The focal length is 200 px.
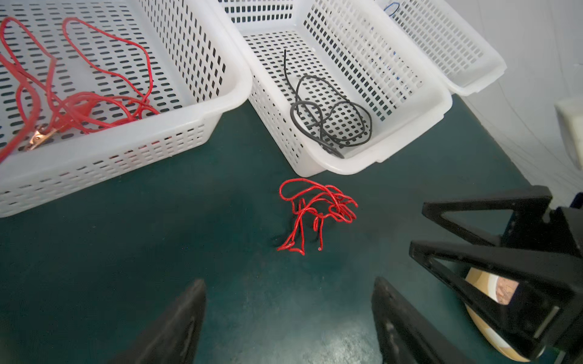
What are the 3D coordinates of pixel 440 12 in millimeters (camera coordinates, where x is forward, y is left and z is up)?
(462, -345, 344)

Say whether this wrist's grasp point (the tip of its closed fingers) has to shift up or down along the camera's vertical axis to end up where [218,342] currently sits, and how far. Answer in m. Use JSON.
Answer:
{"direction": "down", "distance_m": 0.092}

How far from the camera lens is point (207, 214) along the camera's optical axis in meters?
0.23

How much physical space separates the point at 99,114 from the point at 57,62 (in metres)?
0.08

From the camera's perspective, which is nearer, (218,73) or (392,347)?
(392,347)

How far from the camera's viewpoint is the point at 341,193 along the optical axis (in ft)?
0.94

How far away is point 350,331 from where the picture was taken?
0.727ft

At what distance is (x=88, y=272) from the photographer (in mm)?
178

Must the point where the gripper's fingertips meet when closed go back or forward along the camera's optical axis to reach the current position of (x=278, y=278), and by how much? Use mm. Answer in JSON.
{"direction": "forward", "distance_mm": 128}

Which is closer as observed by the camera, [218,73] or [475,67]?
[218,73]

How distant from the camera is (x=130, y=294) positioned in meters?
0.18

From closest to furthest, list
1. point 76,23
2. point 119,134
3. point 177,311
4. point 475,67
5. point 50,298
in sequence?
point 177,311, point 119,134, point 50,298, point 76,23, point 475,67

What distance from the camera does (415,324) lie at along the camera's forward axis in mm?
66

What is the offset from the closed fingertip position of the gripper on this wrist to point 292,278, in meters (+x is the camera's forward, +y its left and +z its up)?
(0.132, -0.006, -0.056)

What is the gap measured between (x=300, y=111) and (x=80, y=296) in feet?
1.03

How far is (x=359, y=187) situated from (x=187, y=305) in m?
0.27

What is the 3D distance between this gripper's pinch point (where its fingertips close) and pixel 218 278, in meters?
0.14

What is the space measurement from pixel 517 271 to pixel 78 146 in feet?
0.86

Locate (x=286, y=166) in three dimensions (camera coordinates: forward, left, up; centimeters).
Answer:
(28.2, 0.3, 1.0)

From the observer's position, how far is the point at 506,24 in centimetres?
46.7

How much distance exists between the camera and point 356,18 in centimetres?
34.4

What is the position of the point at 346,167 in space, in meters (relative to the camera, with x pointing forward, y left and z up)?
(0.177, -0.051, 0.006)

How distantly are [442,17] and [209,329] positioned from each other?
0.69m

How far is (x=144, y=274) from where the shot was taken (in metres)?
0.19

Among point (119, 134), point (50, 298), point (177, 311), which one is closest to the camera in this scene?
point (177, 311)

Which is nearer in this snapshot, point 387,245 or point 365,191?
point 387,245

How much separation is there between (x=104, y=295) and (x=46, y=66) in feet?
0.83
